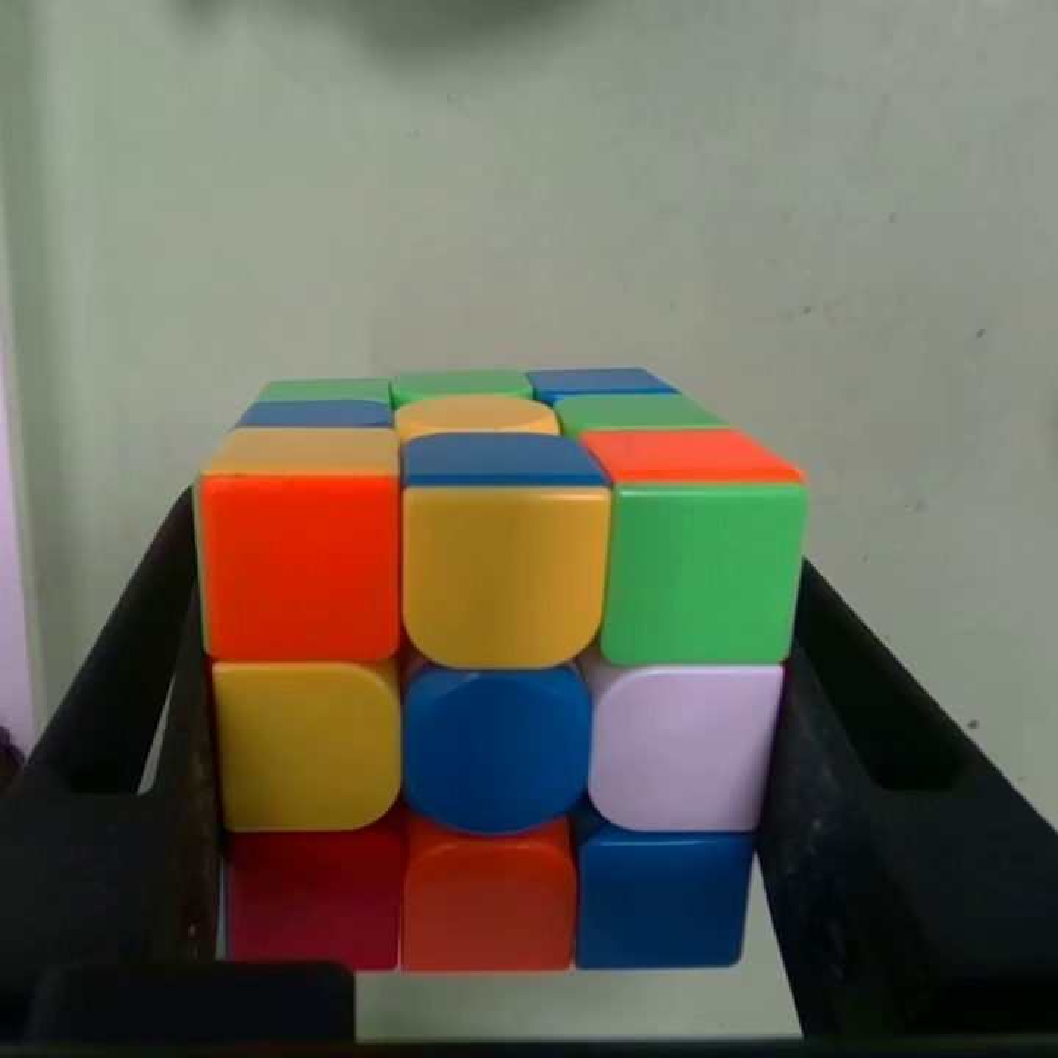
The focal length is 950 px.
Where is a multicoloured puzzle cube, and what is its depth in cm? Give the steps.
Pixel: (500, 541)
Edge pixels: (210, 674), (781, 666)
Size in pixels = √((781 - 210)² + (674 - 666)²) = 571 px
Physical size ≈ 6.0 cm
Distance = focal length × physical size / size in pixels = 950 × 6.0 / 571 = 10.0 cm
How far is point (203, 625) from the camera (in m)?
0.106
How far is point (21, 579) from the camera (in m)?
0.211
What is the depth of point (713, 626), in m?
0.097
